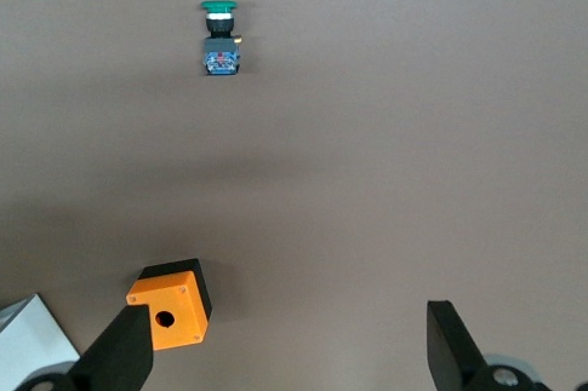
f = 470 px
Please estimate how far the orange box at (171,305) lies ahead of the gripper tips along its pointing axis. 35.8cm
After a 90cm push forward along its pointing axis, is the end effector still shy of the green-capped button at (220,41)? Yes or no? No
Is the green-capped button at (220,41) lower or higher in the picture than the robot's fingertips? Higher
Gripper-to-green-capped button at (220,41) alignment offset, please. 9.4cm to the left, 12.5cm up
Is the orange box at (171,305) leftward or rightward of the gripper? Left
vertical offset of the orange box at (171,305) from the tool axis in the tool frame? 17.4cm down
